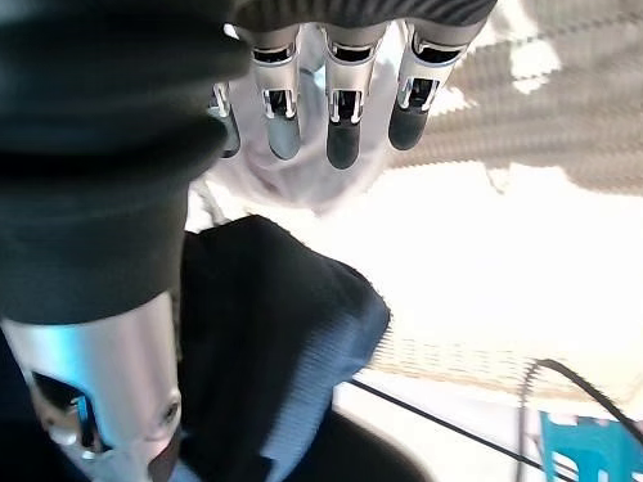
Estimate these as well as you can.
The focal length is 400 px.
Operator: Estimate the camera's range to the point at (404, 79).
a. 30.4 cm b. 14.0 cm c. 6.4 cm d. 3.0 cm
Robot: b. 14.0 cm
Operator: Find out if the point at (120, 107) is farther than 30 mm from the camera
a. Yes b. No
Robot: a. Yes
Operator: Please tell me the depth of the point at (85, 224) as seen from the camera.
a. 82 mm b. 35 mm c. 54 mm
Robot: c. 54 mm
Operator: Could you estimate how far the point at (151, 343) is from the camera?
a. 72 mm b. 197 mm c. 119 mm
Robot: a. 72 mm
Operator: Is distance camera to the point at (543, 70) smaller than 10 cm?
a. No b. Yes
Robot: a. No
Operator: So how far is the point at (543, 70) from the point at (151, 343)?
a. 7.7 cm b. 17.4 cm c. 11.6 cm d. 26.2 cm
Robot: d. 26.2 cm
